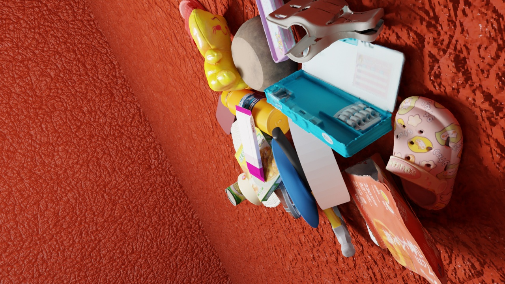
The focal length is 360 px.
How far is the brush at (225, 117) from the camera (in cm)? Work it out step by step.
Edge pixels: (219, 95), (228, 134)
Real size across the view ≈ 12.2 cm
Size in pixels = √((228 - 219)² + (134 - 95)²) = 40 px
Distance from the camera = focal length × real size / size in pixels = 360 × 12.2 / 40 = 109.8 cm
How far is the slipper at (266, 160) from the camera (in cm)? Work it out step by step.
Edge pixels: (235, 120), (275, 206)
Real size across the view ≈ 27.4 cm
Size in pixels = √((275 - 235)² + (206 - 120)²) = 95 px
Distance from the camera = focal length × real size / size in pixels = 360 × 27.4 / 95 = 103.8 cm
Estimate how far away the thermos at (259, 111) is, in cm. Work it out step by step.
Edge pixels: (222, 92), (289, 129)
Real size across the view ≈ 19.2 cm
Size in pixels = √((289 - 222)² + (129 - 92)²) = 77 px
Distance from the camera = focal length × real size / size in pixels = 360 × 19.2 / 77 = 89.8 cm
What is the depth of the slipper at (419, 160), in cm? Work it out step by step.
Edge pixels: (435, 101), (416, 204)
Real size across the view ≈ 15.0 cm
Size in pixels = √((435 - 416)² + (204 - 101)²) = 105 px
Distance from the camera = focal length × real size / size in pixels = 360 × 15.0 / 105 = 51.4 cm
